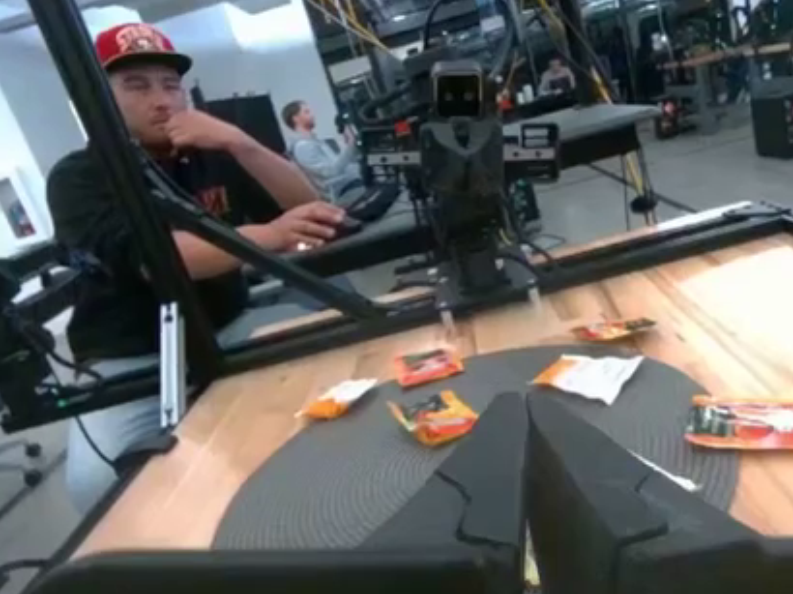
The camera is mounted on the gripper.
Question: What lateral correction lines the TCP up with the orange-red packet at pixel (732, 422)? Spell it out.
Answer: Seventeen centimetres to the right.

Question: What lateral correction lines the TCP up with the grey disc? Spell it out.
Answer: Eleven centimetres to the left.

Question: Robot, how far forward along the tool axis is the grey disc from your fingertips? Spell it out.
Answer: Thirty-one centimetres.

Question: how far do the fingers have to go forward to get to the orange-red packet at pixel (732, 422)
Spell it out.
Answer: Twenty-seven centimetres.

